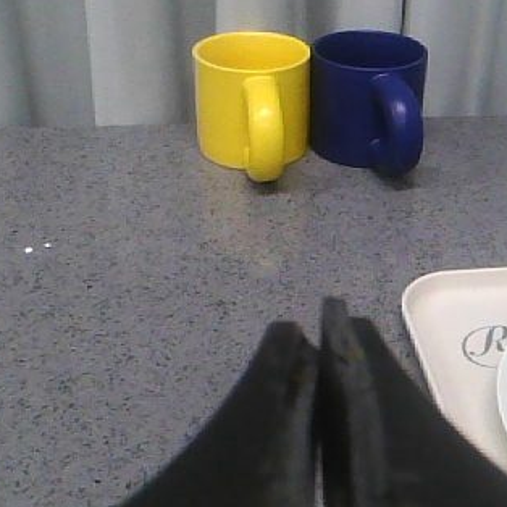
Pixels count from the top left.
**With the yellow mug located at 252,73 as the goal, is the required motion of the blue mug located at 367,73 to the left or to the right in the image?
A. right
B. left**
B

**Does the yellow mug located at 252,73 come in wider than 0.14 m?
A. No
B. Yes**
A

